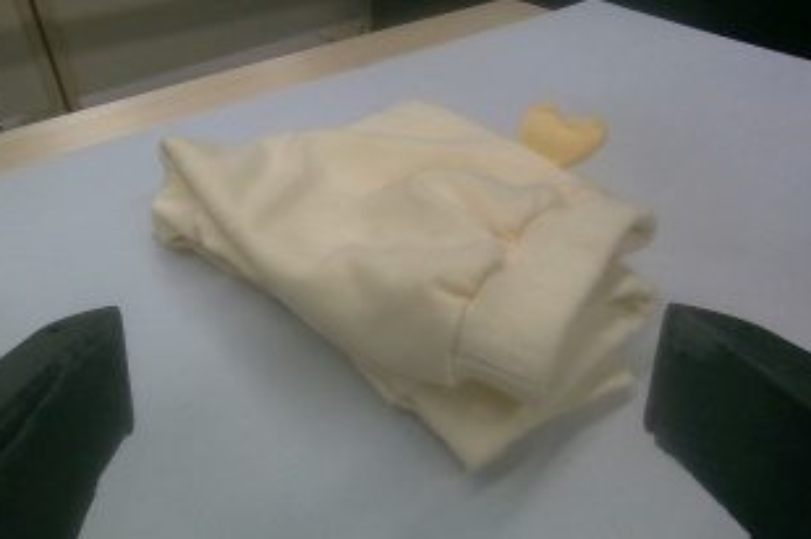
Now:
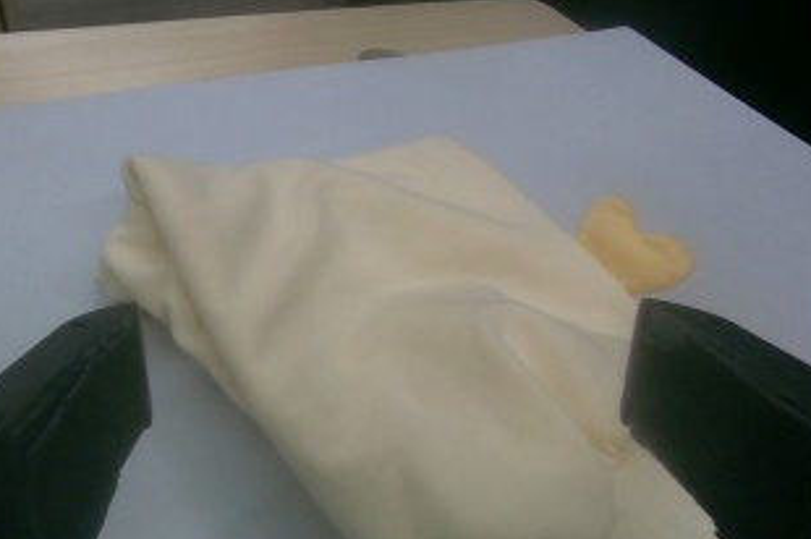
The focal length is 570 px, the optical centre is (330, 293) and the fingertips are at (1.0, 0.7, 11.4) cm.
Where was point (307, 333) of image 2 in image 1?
[294, 220]
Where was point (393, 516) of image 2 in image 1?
[349, 297]
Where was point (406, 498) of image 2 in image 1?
[355, 281]
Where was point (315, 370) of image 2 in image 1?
[298, 235]
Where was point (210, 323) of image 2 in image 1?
[224, 223]
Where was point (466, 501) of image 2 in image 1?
[391, 268]
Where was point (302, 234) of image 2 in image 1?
[291, 169]
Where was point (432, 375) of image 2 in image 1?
[382, 224]
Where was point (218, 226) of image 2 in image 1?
[228, 170]
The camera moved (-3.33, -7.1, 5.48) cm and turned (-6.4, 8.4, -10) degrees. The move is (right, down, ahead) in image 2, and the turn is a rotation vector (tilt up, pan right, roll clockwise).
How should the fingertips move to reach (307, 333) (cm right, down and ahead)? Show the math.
In image 1: (294, 220)
Lens distortion: small
Corrected for the turn = (294, 220) rotated by (6.4, -8.4, 10) degrees = (227, 139)
Disparity in y = 139 - 333 = -194 px
Pixels from centre = 139 - 293 = -154 px
Depth = (focal length × move down - pixels from centre × move ahead) / disparity = (570 × (-7.1) - (-154) × 5.48) / (-194) = (-4047 - (-843.92)) / (-194) = -3203.08 / (-194) = 16.5 cm
Right of the camera = (x - centre x) × depth / focal length = (307 - 330) × 16.5 / 570 = -0.7 cm
Down from the camera = (y - centre y) × depth / focal length = (333 - 293) × 16.5 / 570 = 1.2 cm
Offset = (right, down, depth) - fingertips = (-0.7, 1.2, 16.5) - (1.0, 0.7, 11.4) = (-1.7, 0.5, 5.1) cm
If I closed now, would that point be between the fingertips? no
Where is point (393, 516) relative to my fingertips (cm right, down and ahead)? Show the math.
In image 1: (349, 297)
Lens distortion: small
Corrected for the turn = (349, 297) rotated by (6.4, -8.4, 10) degrees = (270, 229)
Disparity in y = 229 - 516 = -287 px
Pixels from centre = 229 - 293 = -64 px
Depth = (focal length × move down - pixels from centre × move ahead) / disparity = (570 × (-7.1) - (-64) × 5.48) / (-287) = (-4047 - (-350.72)) / (-287) = -3696.28 / (-287) = 12.9 cm
Right of the camera = (x - centre x) × depth / focal length = (393 - 330) × 12.9 / 570 = 1.4 cm
Down from the camera = (y - centre y) × depth / focal length = (516 - 293) × 12.9 / 570 = 5.0 cm
Offset = (right, down, depth) - fingertips = (1.4, 5.0, 12.9) - (1.0, 0.7, 11.4) = (0.4, 4.3, 1.5) cm
If I closed now, would that point be between the fingertips? no
